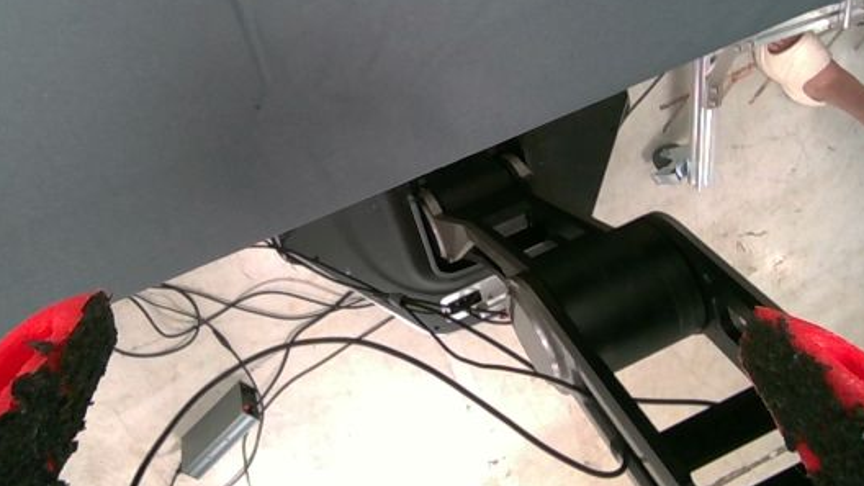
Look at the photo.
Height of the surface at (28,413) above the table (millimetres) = 206
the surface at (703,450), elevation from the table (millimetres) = 25
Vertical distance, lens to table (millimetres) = 269
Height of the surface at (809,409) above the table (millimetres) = 228
